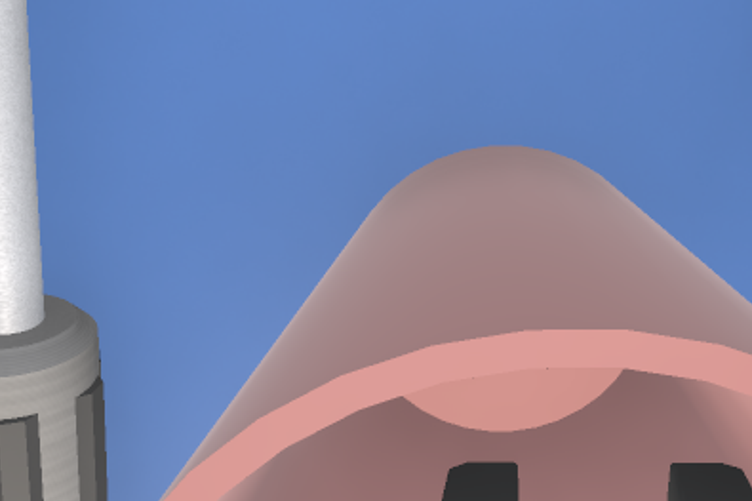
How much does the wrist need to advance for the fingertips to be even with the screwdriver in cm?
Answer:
4
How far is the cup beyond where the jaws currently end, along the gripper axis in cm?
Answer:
5
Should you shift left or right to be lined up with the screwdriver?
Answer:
left
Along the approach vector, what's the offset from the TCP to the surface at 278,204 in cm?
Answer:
7
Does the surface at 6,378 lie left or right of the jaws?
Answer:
left
